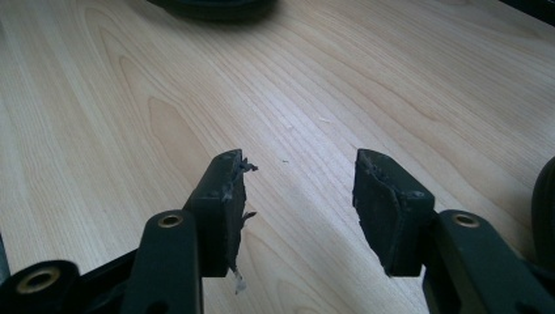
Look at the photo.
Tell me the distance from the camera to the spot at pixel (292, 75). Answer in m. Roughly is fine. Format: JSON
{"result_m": 0.20}
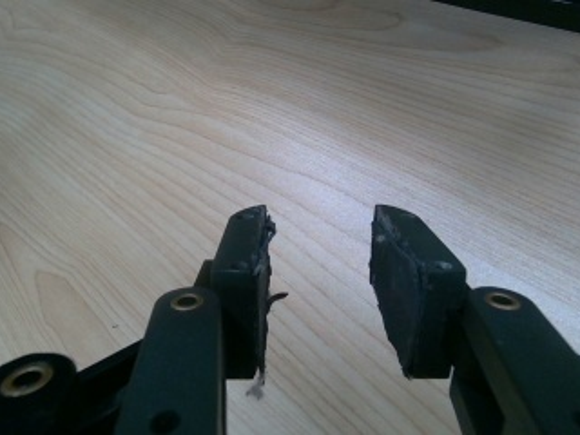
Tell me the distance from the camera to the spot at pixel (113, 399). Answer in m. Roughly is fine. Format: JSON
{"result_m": 0.06}
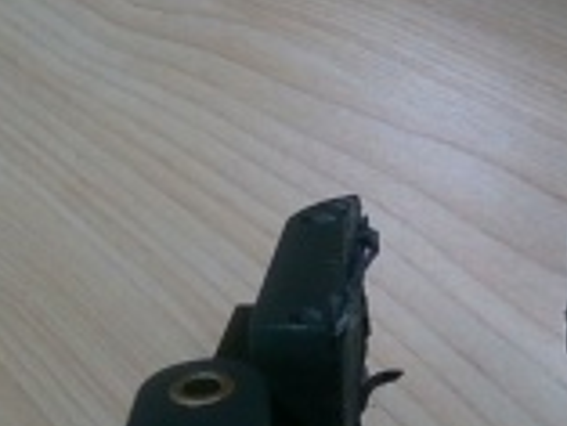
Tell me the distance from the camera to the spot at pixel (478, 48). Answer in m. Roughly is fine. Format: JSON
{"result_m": 0.20}
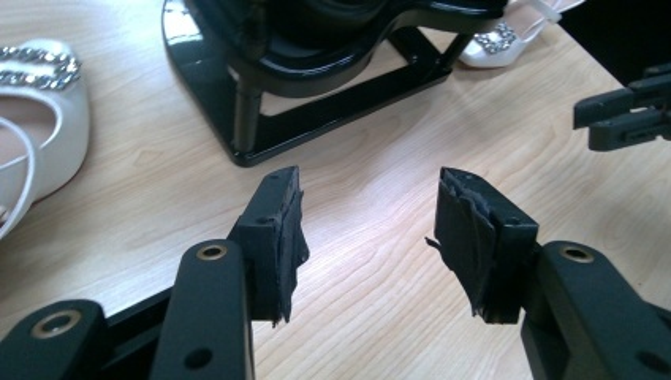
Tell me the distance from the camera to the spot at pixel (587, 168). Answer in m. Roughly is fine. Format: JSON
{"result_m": 0.39}
